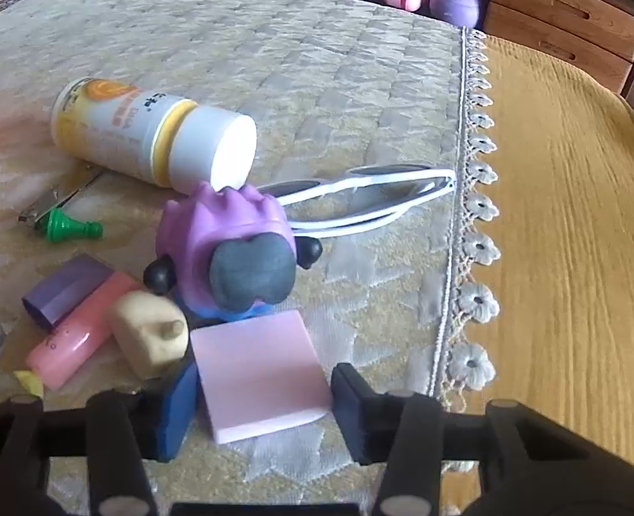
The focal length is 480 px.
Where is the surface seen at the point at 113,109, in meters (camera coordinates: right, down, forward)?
(-0.095, -0.071, 0.205)

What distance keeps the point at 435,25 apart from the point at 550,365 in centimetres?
40.2

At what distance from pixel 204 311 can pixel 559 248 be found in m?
0.194

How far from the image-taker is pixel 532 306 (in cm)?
21.1

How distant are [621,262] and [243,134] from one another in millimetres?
226

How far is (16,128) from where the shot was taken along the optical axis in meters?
0.259

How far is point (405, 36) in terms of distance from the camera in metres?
0.425

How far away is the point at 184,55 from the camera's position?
1.122 ft

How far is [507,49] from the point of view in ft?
1.473

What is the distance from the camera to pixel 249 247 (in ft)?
0.512

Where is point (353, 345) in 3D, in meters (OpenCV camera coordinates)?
(0.014, 0.034, 0.184)

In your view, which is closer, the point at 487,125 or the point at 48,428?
the point at 48,428

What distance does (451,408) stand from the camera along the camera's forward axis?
0.169m

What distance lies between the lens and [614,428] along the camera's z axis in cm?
17.0

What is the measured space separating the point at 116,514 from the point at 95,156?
20.4 centimetres

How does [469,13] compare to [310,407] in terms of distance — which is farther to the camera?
[469,13]

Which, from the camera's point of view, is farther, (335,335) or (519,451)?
(335,335)

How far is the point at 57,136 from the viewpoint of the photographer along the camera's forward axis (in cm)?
21.6

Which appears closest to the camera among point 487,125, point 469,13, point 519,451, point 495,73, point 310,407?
point 519,451

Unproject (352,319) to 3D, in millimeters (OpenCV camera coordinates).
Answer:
(14, 25, 193)

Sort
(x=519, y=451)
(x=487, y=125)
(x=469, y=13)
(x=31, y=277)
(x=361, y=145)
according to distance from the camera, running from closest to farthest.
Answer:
(x=519, y=451), (x=31, y=277), (x=361, y=145), (x=487, y=125), (x=469, y=13)

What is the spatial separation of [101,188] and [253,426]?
0.155 metres

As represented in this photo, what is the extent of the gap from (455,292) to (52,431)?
0.175m
